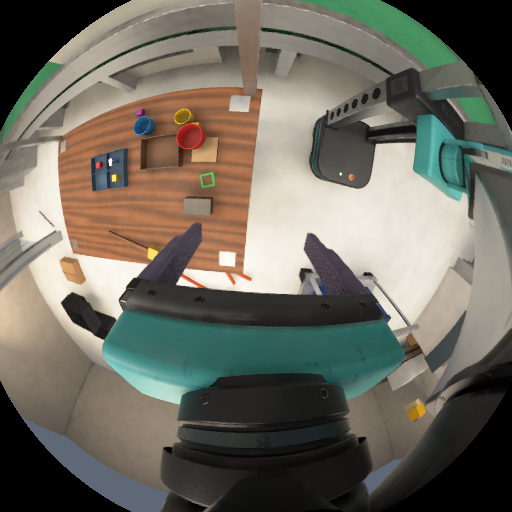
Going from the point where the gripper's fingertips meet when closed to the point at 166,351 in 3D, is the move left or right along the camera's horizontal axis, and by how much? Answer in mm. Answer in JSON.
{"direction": "left", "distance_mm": 28}

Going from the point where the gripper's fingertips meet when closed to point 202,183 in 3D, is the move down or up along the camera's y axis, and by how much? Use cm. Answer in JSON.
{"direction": "up", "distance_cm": 22.8}

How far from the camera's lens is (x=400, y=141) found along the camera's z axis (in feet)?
2.019

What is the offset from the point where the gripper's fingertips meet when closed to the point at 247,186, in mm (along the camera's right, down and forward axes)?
(-28, -217, 355)

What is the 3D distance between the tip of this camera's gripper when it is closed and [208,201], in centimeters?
40.0

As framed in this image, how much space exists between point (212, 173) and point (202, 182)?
4.7 cm

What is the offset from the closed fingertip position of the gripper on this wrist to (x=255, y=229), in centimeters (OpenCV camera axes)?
(-0.3, -21.5, 132.6)

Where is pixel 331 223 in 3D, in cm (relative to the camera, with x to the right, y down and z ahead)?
(72.0, -31.0, 151.0)

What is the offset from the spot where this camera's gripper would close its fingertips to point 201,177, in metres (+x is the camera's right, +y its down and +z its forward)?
(-0.186, -0.247, 0.323)

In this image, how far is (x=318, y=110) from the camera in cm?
100.7

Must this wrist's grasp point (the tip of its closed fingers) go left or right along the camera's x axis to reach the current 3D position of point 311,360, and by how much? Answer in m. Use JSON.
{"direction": "right", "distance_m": 0.021}

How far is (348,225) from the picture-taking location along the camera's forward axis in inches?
59.79

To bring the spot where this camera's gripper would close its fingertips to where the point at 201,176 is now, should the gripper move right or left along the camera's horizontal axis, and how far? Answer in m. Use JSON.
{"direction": "left", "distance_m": 0.186}

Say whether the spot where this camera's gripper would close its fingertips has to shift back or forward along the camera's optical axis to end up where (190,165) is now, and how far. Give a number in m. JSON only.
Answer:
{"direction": "forward", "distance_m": 0.308}

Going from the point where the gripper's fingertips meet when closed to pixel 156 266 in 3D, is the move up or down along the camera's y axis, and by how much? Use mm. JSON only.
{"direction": "down", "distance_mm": 31}

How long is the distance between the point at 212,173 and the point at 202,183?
5.0 centimetres

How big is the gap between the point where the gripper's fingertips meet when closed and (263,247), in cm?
141.7

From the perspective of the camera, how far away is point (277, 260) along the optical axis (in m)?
1.693
